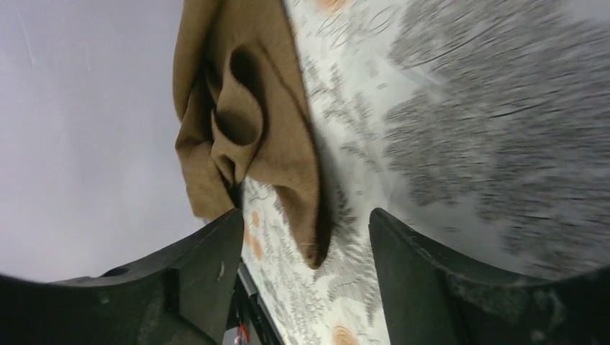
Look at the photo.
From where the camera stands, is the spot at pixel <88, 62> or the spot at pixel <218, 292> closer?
the spot at pixel <218, 292>
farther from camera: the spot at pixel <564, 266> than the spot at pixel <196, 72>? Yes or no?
no
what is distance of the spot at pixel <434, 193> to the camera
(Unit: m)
0.128 m
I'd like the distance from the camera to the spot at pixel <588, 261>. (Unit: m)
0.086 m
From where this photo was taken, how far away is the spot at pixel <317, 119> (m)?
0.199 m
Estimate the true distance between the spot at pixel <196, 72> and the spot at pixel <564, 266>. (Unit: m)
0.340 m
